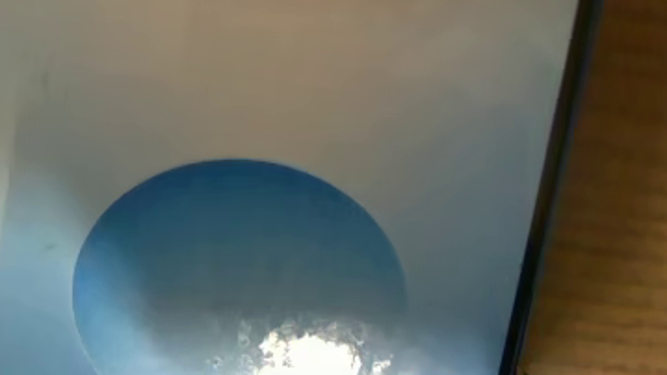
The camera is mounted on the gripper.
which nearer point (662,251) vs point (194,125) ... point (194,125)
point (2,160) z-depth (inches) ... 2.6
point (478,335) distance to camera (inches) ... 3.1
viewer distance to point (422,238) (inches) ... 2.9
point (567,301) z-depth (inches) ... 3.7
